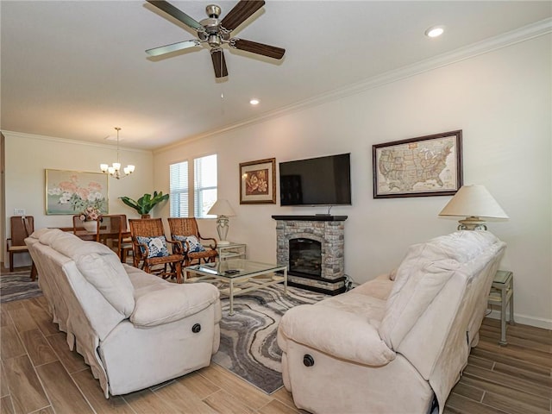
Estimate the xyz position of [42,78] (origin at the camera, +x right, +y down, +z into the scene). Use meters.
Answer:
(-2.84, -1.56, 3.67)

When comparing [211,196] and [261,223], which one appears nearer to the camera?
[261,223]

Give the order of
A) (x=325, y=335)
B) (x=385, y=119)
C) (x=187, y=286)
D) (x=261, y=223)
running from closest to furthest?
(x=325, y=335)
(x=187, y=286)
(x=385, y=119)
(x=261, y=223)

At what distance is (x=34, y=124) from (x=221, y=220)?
382 centimetres

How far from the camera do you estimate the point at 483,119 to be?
3.05 metres

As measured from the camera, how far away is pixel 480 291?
1854mm

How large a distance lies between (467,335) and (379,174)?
2.19m

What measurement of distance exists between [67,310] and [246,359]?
4.57ft

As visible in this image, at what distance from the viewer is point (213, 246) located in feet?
19.7

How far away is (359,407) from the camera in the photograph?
1.45 metres

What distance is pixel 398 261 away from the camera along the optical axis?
3.67 meters

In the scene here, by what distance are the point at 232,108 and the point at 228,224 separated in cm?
216

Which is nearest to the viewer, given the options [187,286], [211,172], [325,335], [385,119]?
[325,335]

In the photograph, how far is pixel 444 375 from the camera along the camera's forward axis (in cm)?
150

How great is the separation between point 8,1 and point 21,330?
2.85m

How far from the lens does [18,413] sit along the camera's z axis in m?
1.69

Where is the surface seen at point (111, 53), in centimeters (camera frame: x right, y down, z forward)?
(-170, -158, 312)

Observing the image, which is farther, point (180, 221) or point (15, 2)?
point (180, 221)

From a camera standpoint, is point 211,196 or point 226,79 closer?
point 226,79

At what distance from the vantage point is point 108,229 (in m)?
4.91

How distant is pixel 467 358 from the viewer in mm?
2189

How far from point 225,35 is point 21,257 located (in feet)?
21.6

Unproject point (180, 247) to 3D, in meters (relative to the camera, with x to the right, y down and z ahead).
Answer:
(-1.56, 0.67, 4.94)
